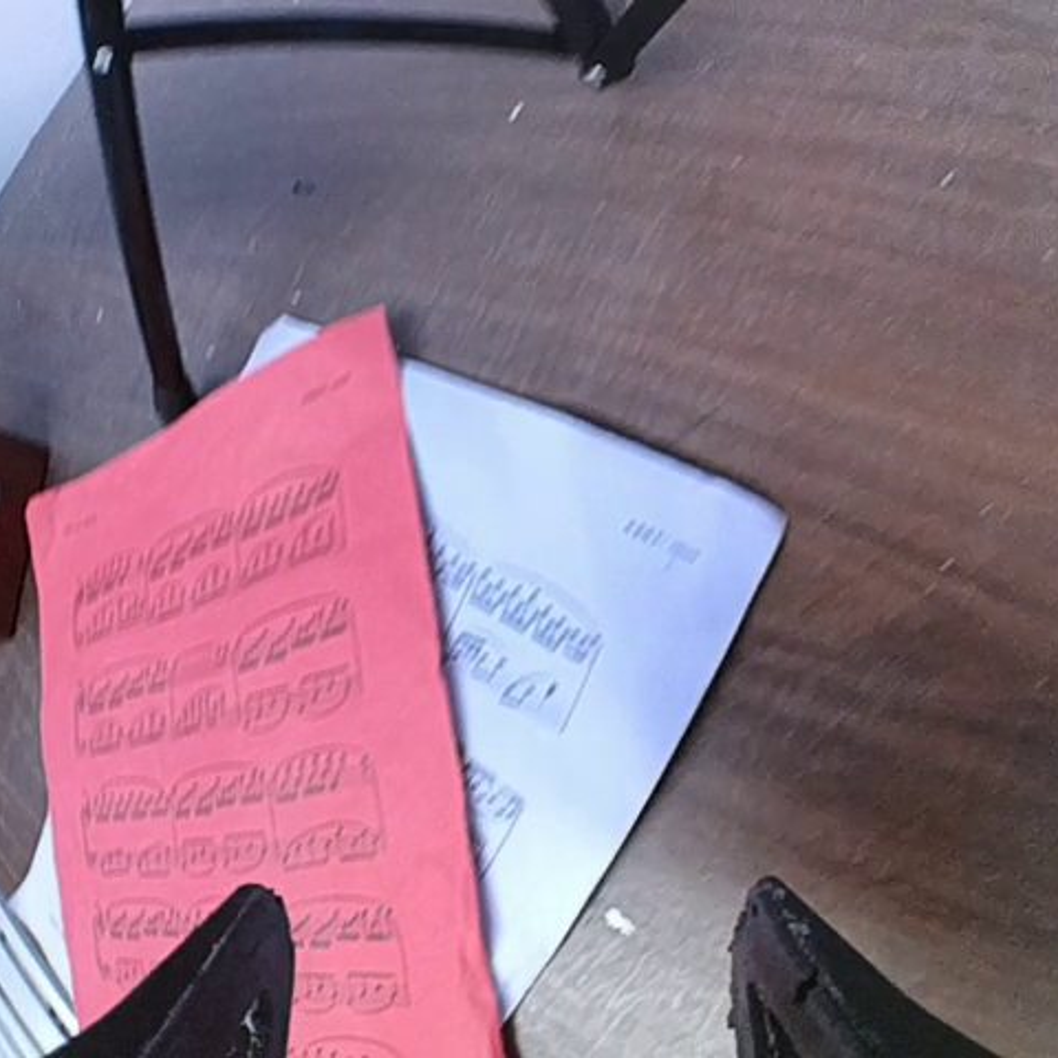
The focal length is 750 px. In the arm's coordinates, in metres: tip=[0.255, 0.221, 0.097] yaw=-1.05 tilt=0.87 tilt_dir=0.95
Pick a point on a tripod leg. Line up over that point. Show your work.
Tripod leg: at (139, 265)
Where the gripper would land: (669, 862)
Gap right in the image: about -0.133 m
Gap up in the image: about 0.176 m
Image right, in the arm's axes = (cos(yaw), sin(yaw)) = (cos(-1.05), sin(-1.05)) = (0.498, -0.867)
Image up, in the arm's axes = (-sin(yaw), cos(yaw)) = (0.867, 0.498)
Move = gap right * image right + gap up * image up = -0.133 * (0.498, -0.867) + 0.176 * (0.867, 0.498) = (0.086, 0.203) m
Goal = tip + move = (0.255, 0.221) + (0.086, 0.203) = (0.341, 0.424) m
Distance to move = sqrt(0.086^2 + 0.203^2) = 0.220 m
Lined up already (within 0.02 m)? 0.220 >= 0.02, so no
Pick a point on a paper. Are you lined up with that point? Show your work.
Paper: at (247, 715)
Where the gripper would land: (669, 862)
Gap right in the image: about -0.135 m
Gap up in the image: about 0.043 m
Image right, in the arm's axes = (cos(yaw), sin(yaw)) = (cos(-1.05), sin(-1.05)) = (0.498, -0.867)
Image up, in the arm's axes = (-sin(yaw), cos(yaw)) = (0.867, 0.498)
Move = gap right * image right + gap up * image up = -0.135 * (0.498, -0.867) + 0.043 * (0.867, 0.498) = (-0.030, 0.138) m
Goal = tip + move = (0.255, 0.221) + (-0.030, 0.138) = (0.225, 0.359) m
Distance to move = sqrt((-0.030)^2 + 0.138^2) = 0.141 m
Lined up (within 0.02 m)? 0.141 >= 0.02, so no
